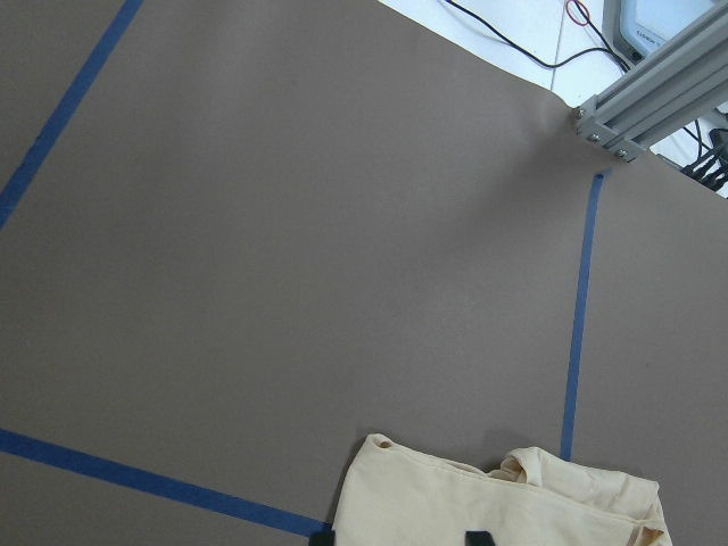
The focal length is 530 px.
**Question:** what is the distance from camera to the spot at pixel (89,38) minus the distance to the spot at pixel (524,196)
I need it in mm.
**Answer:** -99 millimetres

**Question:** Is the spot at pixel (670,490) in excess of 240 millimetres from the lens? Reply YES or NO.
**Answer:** YES

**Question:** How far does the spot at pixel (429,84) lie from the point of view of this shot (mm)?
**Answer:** 441 millimetres

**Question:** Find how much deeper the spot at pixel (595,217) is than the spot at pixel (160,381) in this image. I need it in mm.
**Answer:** 166 millimetres

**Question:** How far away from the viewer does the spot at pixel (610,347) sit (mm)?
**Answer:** 430 millimetres

